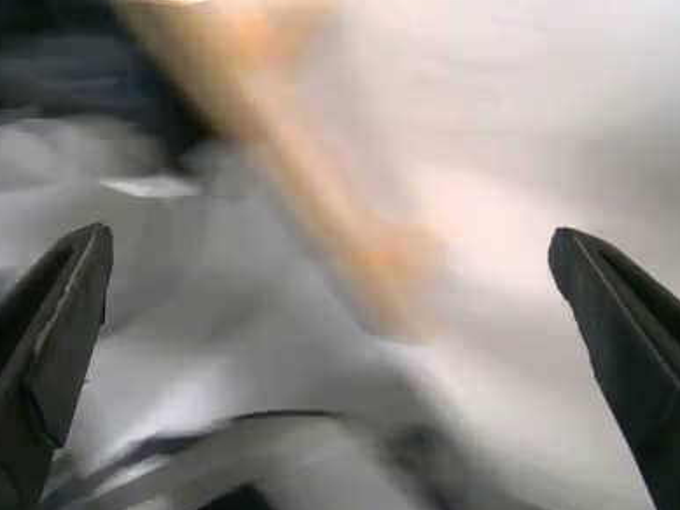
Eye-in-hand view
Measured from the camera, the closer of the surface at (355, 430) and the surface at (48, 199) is the surface at (48, 199).
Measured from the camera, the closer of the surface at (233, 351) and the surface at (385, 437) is the surface at (385, 437).
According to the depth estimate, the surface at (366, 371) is 84 centimetres from the camera.
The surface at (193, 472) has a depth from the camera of 75 centimetres.
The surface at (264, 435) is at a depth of 77 centimetres.
